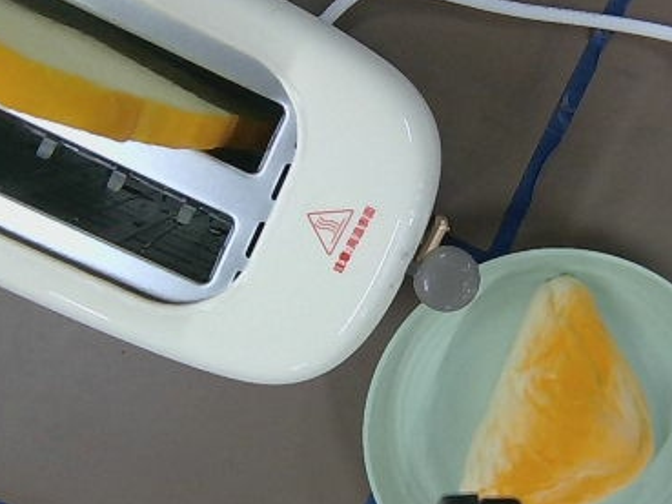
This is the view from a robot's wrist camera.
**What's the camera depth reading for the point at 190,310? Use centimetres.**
29.7 cm

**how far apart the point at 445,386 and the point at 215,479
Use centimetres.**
13.8 cm

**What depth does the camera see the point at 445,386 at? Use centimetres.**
45.2 cm

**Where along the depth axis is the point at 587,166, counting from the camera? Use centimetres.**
43.2 cm

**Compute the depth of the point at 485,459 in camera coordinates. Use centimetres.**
42.5 cm

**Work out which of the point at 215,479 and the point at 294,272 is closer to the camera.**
The point at 294,272

